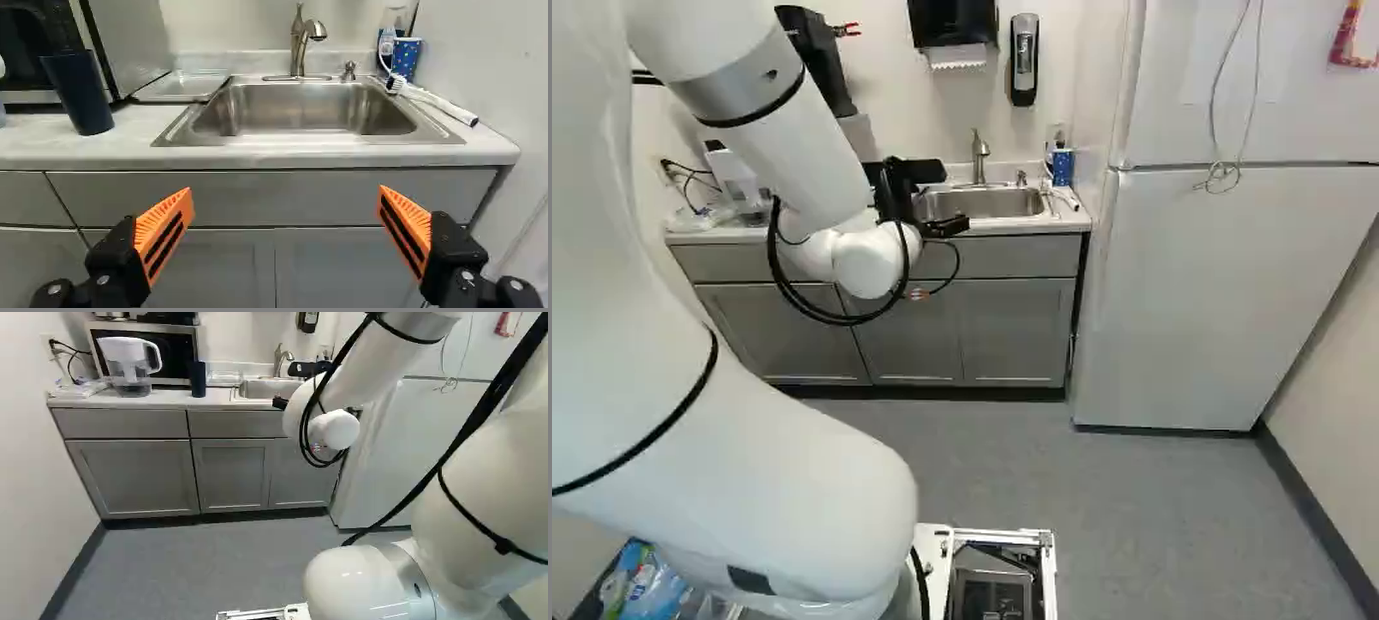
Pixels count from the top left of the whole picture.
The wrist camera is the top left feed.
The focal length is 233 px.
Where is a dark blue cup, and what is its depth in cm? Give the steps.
Pixel: (79, 93)
Edges: (61, 100), (101, 79)
Size in the image = sqrt((101 - 61)**2 + (100 - 79)**2) = 45 px
Physical size ~ 8.0 cm
Depth = focal length * physical size / size in the image = 233 * 8.0 / 45 = 41.4 cm
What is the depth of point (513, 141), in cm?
42.6
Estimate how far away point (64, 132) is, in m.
0.481
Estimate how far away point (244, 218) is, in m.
0.474
